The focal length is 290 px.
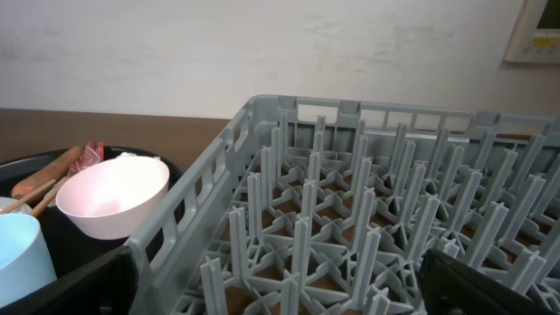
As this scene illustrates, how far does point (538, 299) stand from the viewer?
26.2 cm

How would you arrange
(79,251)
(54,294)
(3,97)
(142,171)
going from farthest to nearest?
(3,97) → (142,171) → (79,251) → (54,294)

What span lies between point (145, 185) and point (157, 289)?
197 millimetres

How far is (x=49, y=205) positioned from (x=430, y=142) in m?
0.51

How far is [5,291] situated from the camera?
0.20m

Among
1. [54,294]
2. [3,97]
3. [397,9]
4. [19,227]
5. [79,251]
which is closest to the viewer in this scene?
[54,294]

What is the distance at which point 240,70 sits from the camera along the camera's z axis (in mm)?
589

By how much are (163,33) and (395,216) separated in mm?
532

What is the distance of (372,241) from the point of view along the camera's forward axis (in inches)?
8.79

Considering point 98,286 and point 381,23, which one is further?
point 381,23

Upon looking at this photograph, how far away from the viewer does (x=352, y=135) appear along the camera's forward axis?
0.43 metres

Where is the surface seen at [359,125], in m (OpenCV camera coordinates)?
(0.111, -0.045, 0.411)

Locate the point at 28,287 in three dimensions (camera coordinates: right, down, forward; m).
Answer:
(-0.184, 0.095, 0.210)

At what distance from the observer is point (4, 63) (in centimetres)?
62.9

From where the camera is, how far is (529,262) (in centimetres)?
20.9

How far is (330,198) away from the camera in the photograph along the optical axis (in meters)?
0.36

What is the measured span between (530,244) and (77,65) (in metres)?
0.82

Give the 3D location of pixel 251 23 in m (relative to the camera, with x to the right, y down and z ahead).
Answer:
(-0.053, -0.253, 0.547)

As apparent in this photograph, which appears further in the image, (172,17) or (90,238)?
(172,17)

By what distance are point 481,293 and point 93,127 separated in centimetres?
68.0

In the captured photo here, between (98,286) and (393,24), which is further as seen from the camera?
(393,24)

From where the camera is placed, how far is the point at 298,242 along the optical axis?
0.23 meters

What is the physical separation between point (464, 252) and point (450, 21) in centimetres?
41.7
